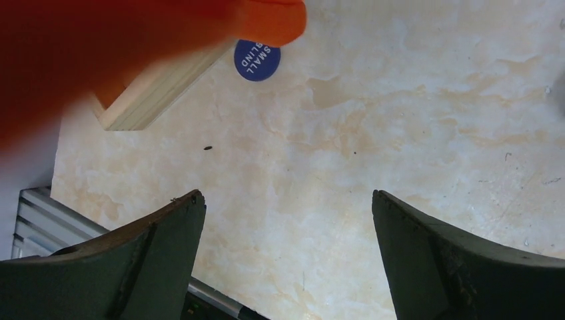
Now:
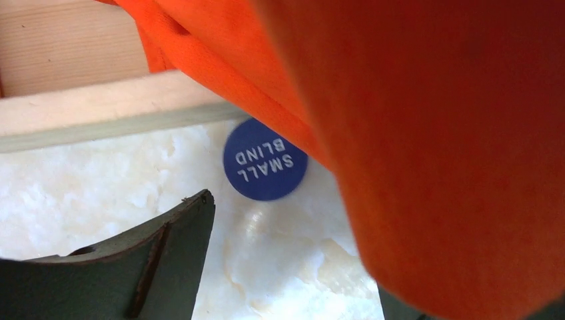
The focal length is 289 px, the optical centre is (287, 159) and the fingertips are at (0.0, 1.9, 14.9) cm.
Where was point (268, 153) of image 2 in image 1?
[256, 51]
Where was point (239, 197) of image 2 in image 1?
[254, 83]
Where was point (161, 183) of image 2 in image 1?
[215, 100]
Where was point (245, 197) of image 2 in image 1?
[256, 82]
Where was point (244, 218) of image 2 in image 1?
[262, 93]
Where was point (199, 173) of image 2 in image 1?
[230, 84]
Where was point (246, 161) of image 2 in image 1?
[247, 62]
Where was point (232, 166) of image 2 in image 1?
[242, 69]
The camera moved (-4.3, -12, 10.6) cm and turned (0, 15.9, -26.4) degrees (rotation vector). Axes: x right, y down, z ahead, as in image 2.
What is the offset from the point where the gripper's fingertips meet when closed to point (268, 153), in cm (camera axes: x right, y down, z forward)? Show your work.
In image 1: (256, 51)
Lens distortion: small
With the camera's turn undone = (256, 51) rotated by (0, -15.9, 26.4) degrees = (229, 25)
Shift in y = 25 − 153 = -128 px
Pixels from centre = 25 − 159 = -134 px
Depth = (focal length × move down − pixels from centre × move ahead) / shift = (289 × (-12) − (-134) × 10.6) / (-128) = (-3468 − (-1420.4)) / (-128) = -2047.6 / (-128) = 16.0 cm
Right of the camera = (x − centre x) × depth / focal length = (268 − 287) × 16.0 / 289 = -1.1 cm
Down from the camera = (y − centre y) × depth / focal length = (153 − 159) × 16.0 / 289 = -0.3 cm
Offset = (right, down, depth) − fingertips = (-1.1, -0.3, 16.0) − (0.0, 1.9, 14.9) = (-1.1, -2.2, 1.1) cm
Between the fingers? no
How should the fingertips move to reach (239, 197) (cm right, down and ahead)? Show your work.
In image 1: (254, 83)
Lens distortion: small
With the camera's turn undone = (254, 83) rotated by (0, -15.9, 26.4) degrees = (212, 53)
Shift in y = 53 − 197 = -144 px
Pixels from centre = 53 − 159 = -106 px
Depth = (focal length × move down − pixels from centre × move ahead) / shift = (289 × (-12) − (-106) × 10.6) / (-144) = (-3468 − (-1123.6)) / (-144) = -2344.4 / (-144) = 16.3 cm
Right of the camera = (x − centre x) × depth / focal length = (239 − 287) × 16.3 / 289 = -2.7 cm
Down from the camera = (y − centre y) × depth / focal length = (197 − 159) × 16.3 / 289 = 2.1 cm
Offset = (right, down, depth) − fingertips = (-2.7, 2.1, 16.3) − (0.0, 1.9, 14.9) = (-2.7, 0.2, 1.4) cm
Between the fingers? maybe
